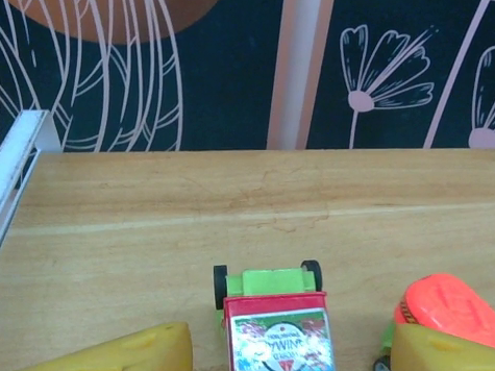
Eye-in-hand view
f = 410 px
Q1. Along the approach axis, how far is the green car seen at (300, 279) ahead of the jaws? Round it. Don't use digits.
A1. Two centimetres.

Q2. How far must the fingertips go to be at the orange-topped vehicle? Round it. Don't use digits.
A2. Five centimetres.

